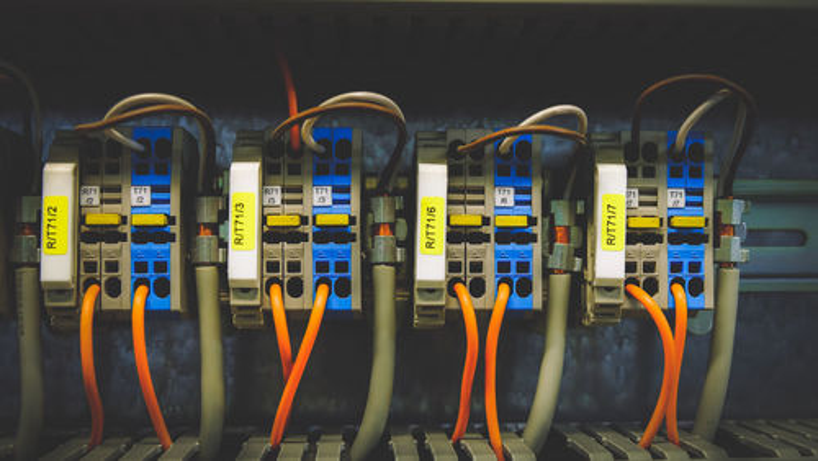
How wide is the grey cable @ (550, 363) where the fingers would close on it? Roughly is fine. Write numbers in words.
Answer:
Seven millimetres.
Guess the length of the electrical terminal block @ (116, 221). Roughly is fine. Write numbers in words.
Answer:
Seventy-one millimetres.
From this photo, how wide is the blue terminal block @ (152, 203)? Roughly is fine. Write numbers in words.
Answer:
Thirteen millimetres.
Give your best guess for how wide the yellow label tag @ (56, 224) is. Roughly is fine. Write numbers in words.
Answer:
Eight millimetres.
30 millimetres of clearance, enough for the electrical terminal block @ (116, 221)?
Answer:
No.
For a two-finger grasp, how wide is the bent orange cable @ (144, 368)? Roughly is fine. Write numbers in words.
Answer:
Four millimetres.
